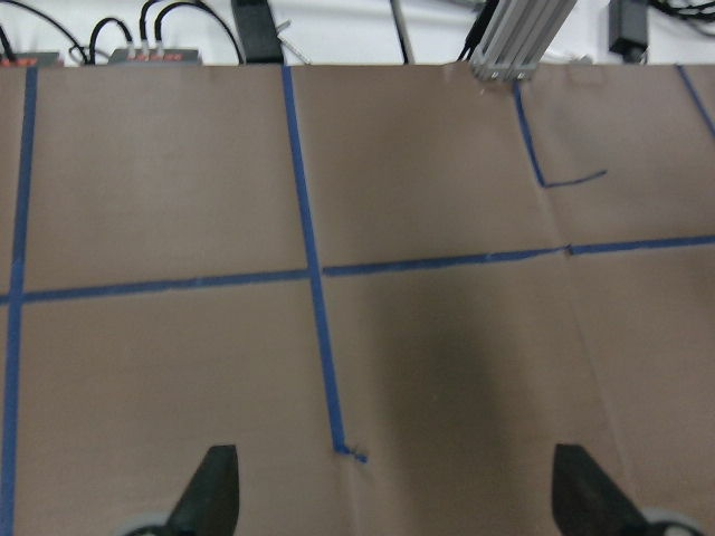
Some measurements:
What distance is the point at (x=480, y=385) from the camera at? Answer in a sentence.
I'd say 446 millimeters.
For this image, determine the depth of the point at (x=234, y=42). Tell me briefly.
601 millimeters from the camera.
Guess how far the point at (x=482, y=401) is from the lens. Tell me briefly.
Somewhere near 441 millimeters.
